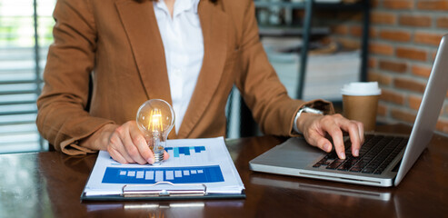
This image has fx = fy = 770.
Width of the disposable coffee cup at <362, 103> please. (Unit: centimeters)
10

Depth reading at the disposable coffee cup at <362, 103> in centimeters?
156

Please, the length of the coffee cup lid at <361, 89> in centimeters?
8

